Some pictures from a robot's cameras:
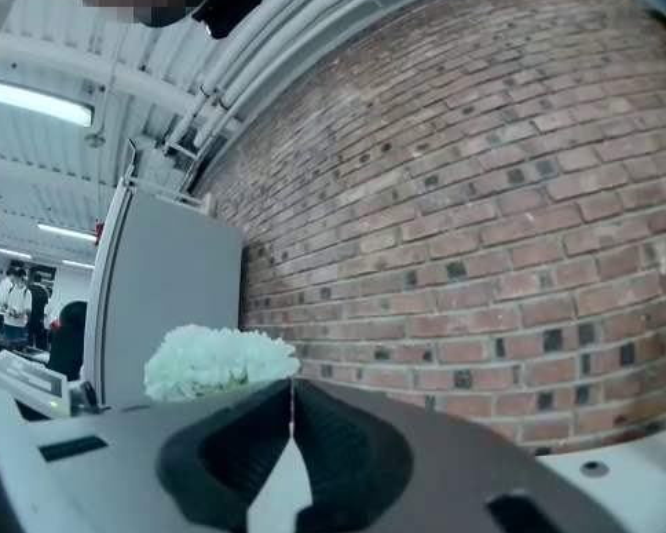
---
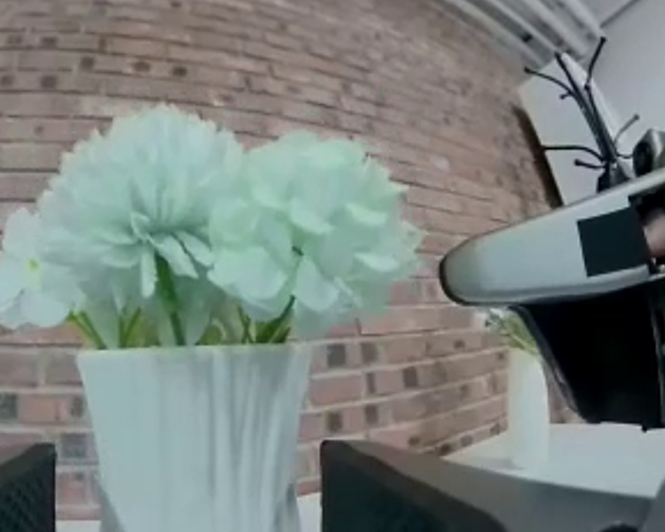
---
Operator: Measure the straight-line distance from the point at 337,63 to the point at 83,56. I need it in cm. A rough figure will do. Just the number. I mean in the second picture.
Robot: 64
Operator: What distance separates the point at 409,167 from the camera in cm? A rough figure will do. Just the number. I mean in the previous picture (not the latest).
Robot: 55
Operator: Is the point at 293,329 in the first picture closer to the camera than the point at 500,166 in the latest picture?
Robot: Yes.
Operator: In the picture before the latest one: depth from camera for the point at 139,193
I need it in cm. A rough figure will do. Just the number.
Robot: 50
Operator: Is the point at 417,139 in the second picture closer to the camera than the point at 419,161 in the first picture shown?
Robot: No.
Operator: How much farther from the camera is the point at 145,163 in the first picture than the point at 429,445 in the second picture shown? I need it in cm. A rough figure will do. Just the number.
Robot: 70
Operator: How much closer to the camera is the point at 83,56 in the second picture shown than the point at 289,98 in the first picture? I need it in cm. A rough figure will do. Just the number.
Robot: 54
